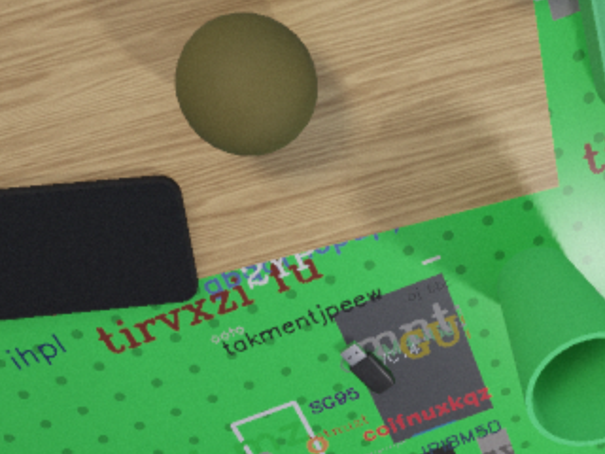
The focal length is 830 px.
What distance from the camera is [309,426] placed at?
0.540 metres

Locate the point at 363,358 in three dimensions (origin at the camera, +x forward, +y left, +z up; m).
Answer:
(0.511, -0.038, -0.081)

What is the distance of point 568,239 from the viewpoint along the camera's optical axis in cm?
48.5

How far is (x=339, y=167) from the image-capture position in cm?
46.3

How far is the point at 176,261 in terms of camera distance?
47.7 cm

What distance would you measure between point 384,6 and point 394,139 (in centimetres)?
7.0

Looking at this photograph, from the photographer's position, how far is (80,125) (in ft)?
1.484

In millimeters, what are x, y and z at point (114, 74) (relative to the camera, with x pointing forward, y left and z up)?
(441, 93, 76)

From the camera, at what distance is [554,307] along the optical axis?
0.414 metres

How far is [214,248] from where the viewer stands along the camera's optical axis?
19.03 inches

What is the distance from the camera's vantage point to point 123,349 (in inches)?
20.14

